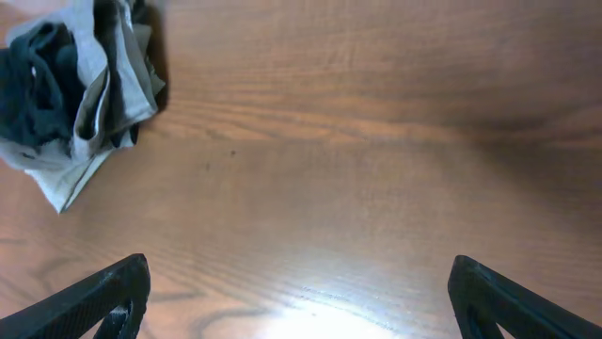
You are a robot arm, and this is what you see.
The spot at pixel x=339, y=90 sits 33.2 cm from the camera.
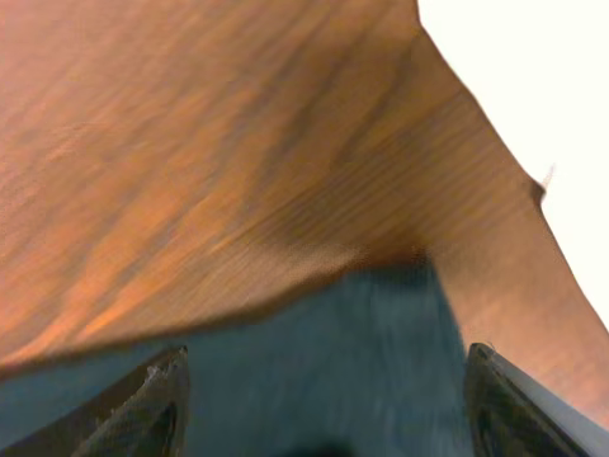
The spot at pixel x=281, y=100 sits 17.6 cm from the camera.
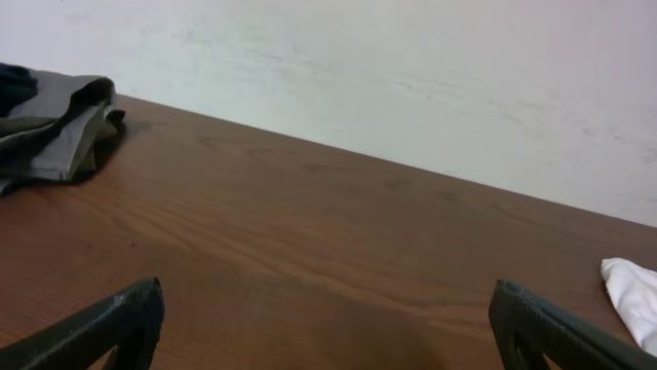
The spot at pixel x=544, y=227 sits 50.4 cm from the camera.
